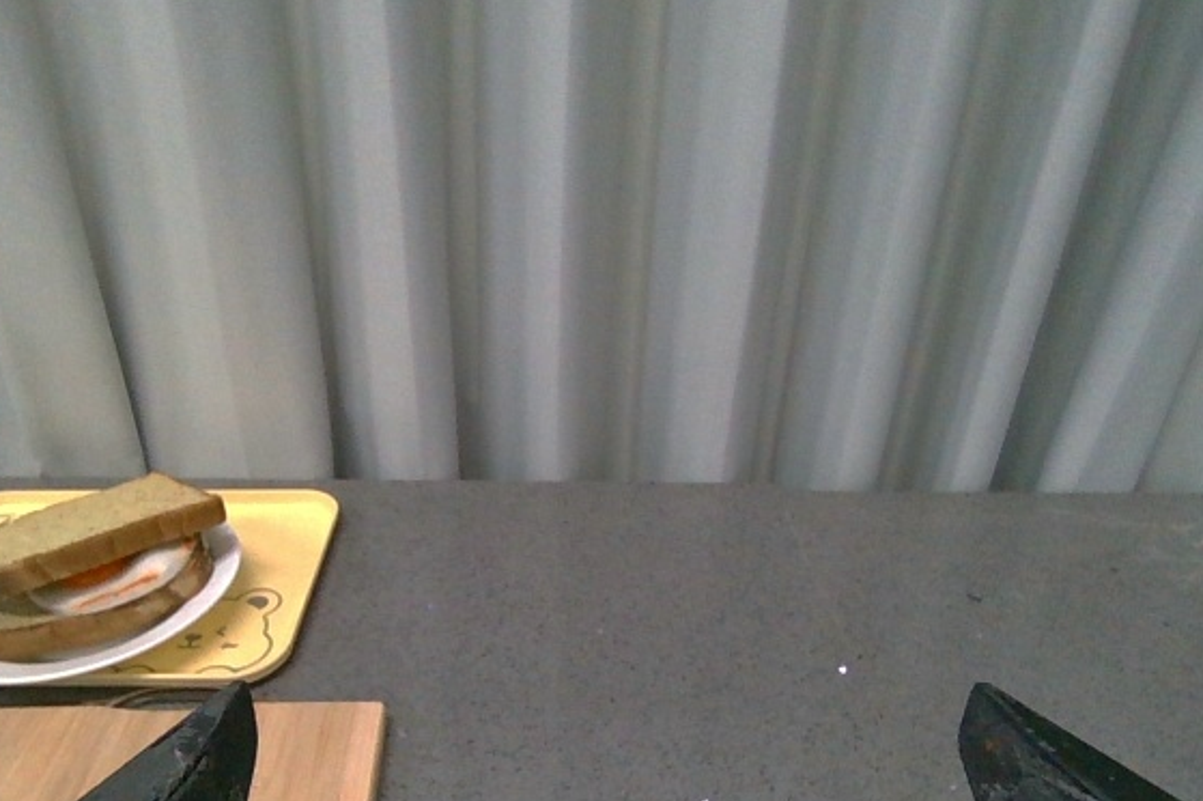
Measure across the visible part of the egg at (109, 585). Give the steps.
Actual span ~ 8.6 cm
Opposite edges: (44, 608), (188, 558)
Apparent span = sqrt((188 - 44)**2 + (608 - 558)**2) = 152 px
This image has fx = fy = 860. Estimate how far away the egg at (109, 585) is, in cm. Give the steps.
Depth = focal length * actual span / apparent span = 860 * 8.6 / 152 = 48.7 cm
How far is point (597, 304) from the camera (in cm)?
70.2
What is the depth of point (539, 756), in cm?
47.0
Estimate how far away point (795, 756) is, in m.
0.469
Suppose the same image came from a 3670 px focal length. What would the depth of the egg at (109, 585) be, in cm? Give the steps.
Depth = focal length * actual span / apparent span = 3670 * 8.6 / 152 = 207.6 cm
